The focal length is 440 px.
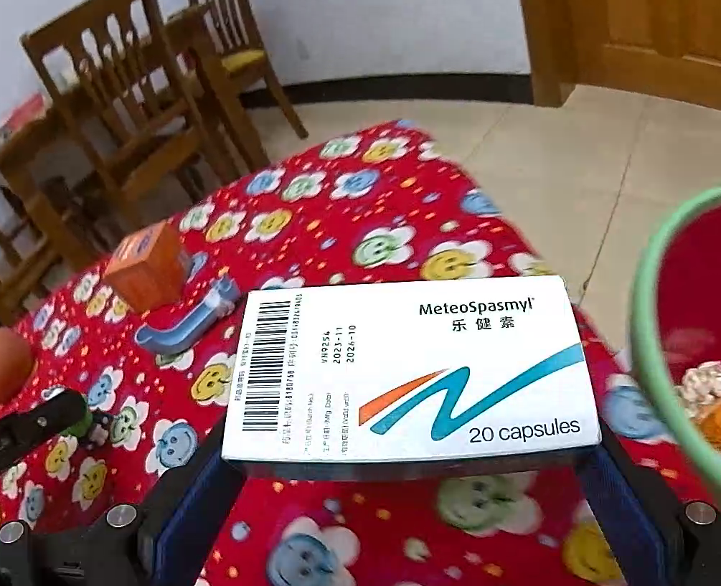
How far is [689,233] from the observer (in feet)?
0.76

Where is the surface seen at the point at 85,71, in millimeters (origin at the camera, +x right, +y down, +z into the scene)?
(-714, -551, 858)

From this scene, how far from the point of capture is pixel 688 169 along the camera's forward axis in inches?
38.69

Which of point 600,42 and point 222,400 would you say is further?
point 600,42

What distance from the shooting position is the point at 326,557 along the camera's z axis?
0.15 meters

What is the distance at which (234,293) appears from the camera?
268mm

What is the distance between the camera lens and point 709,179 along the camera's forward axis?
929 millimetres

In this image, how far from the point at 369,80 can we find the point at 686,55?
132.6 centimetres

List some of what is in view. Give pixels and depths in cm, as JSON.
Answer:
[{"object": "white medicine box", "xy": [408, 374], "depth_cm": 10.0}]

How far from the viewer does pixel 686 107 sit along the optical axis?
1.18 meters

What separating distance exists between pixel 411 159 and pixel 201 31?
1253mm

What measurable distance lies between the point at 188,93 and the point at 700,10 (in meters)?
1.68

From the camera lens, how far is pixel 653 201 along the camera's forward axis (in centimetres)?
95.5

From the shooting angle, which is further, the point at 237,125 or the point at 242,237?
the point at 237,125

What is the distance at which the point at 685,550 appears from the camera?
5.3 centimetres

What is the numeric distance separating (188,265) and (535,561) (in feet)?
0.99

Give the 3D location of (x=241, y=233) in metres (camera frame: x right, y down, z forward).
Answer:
(-0.095, -0.047, 0.341)

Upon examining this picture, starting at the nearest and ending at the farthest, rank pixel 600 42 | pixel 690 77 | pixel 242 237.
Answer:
pixel 242 237 < pixel 690 77 < pixel 600 42
